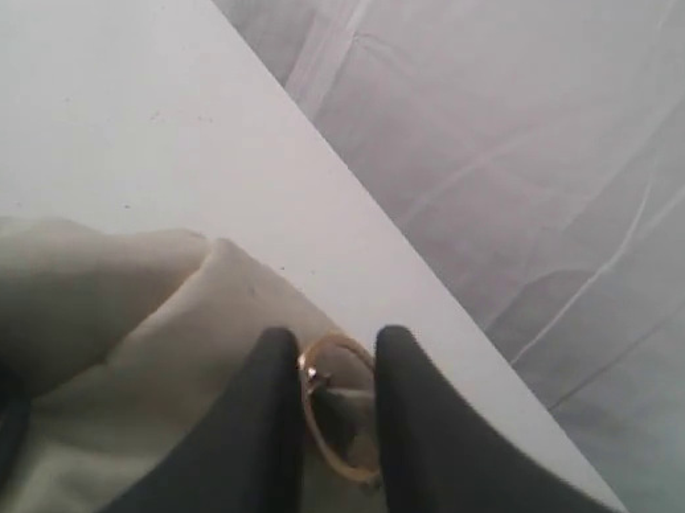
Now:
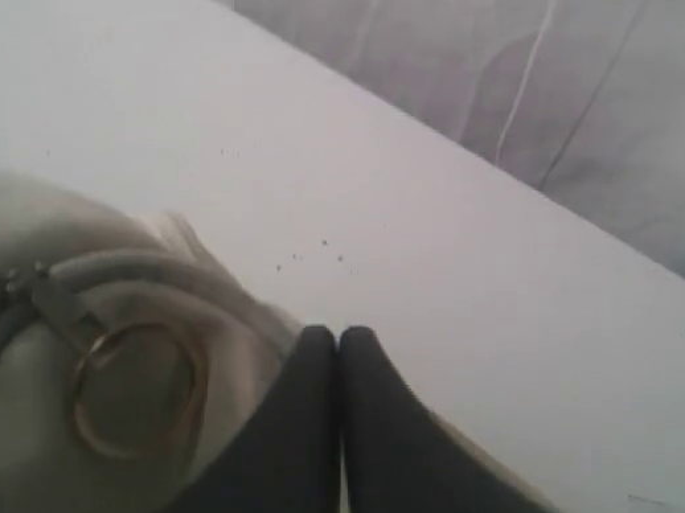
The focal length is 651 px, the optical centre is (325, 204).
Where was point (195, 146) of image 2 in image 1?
[259, 246]
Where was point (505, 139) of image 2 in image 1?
[524, 354]
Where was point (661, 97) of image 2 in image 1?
out of view
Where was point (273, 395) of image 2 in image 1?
on the gripper
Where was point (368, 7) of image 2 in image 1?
[441, 183]
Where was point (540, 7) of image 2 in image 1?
[607, 252]
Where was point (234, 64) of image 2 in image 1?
[313, 184]
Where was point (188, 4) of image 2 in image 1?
[287, 114]
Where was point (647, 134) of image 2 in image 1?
[667, 407]
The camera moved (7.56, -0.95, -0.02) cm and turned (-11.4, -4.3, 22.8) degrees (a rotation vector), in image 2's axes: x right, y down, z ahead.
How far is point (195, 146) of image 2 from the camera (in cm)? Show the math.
In image 1: (259, 246)
Lens distortion: small
With the camera's turn undone = (259, 246) rotated by (11.4, 4.3, -22.8) degrees = (303, 132)
Disparity in x = 303 - 195 = 108 px
Pixels from centre = 303 - 325 = -22 px
Depth = (focal length · move right - pixels from centre · move ahead) / disparity = (651 · 7.56 - (-22) · (-0.02)) / 108 = (4921.56 - 0.44) / 108 = 4921.12 / 108 = 45.6 cm
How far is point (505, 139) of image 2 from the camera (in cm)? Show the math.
In image 1: (524, 354)
Lens distortion: small
With the camera's turn undone = (524, 354) rotated by (11.4, 4.3, -22.8) degrees = (593, 128)
Disparity in x = 593 - 505 = 88 px
Pixels from centre = 593 - 325 = 268 px
Depth = (focal length · move right - pixels from centre · move ahead) / disparity = (651 · 7.56 - 268 · (-0.02)) / 88 = (4921.56 - (-5.36)) / 88 = 4926.92 / 88 = 56.0 cm
